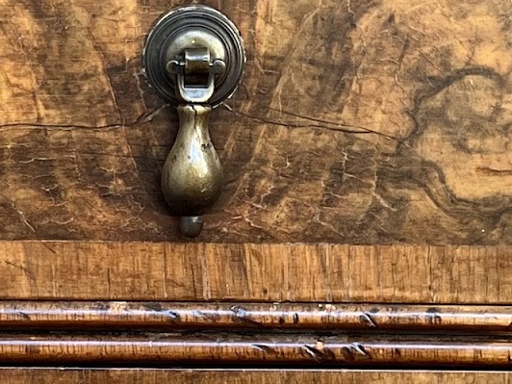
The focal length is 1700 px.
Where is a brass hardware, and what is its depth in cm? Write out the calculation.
Position in the image: (194, 89)
Edges: (192, 237), (194, 5)
Apparent size = sqrt((194 - 192)**2 + (237 - 5)**2) = 232 px
Real size ~ 7.0 cm
Depth = focal length * real size / apparent size = 1700 * 7.0 / 232 = 51.3 cm
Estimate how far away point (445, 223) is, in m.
0.523
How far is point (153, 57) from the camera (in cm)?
52.1
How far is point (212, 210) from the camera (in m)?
0.526
